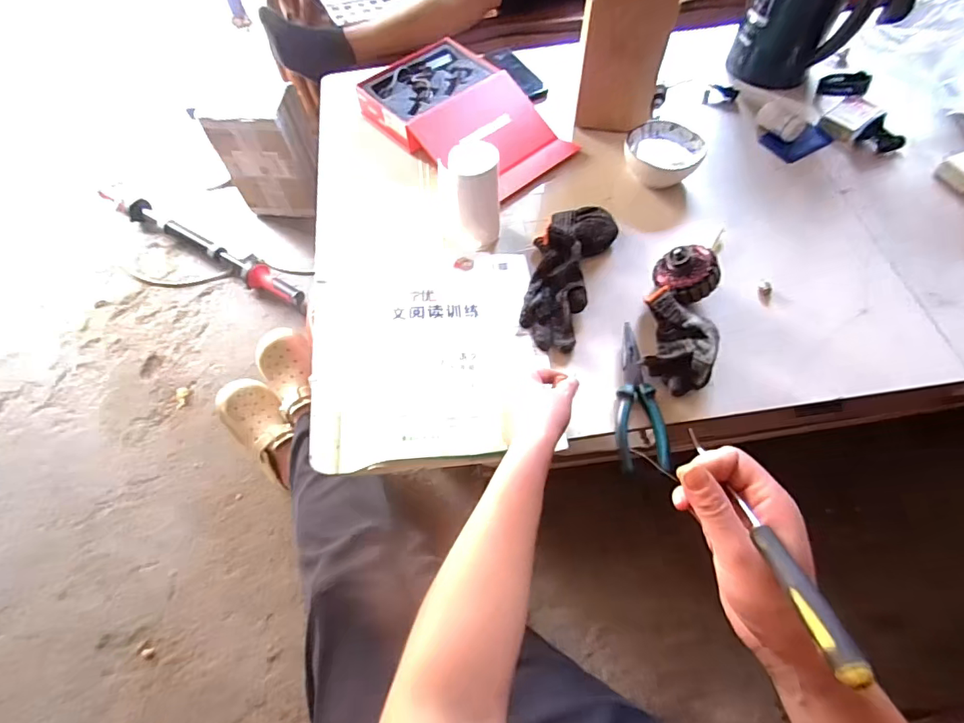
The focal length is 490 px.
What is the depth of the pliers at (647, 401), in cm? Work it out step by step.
Edges: (629, 323), (662, 470)
Physical size across the line of sight ≈ 17.8 cm
Size in pixels = √((662 - 629)² + (470 - 323)²) = 151 px
Distance from the camera = focal length · physical size / size in pixels = 490 · 17.8 / 151 = 57.8 cm
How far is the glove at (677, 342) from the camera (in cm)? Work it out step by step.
Edges: (672, 292), (672, 395)
Physical size across the line of sight ≈ 12.3 cm
Size in pixels = 395 - 292 = 103 px
Distance from the camera = focal length · physical size / size in pixels = 490 · 12.3 / 103 = 58.5 cm
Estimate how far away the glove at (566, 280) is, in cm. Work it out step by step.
Edges: (592, 206), (537, 347)
Physical size across the line of sight ≈ 20.4 cm
Size in pixels = √((592 - 537)² + (347 - 206)²) = 151 px
Distance from the camera = focal length · physical size / size in pixels = 490 · 20.4 / 151 = 66.2 cm
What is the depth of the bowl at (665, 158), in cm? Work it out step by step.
Edges: (623, 151), (707, 151)
Physical size across the line of sight ≈ 12.9 cm
Size in pixels = 707 - 623 = 84 px
Distance from the camera = focal length · physical size / size in pixels = 490 · 12.9 / 84 = 75.2 cm
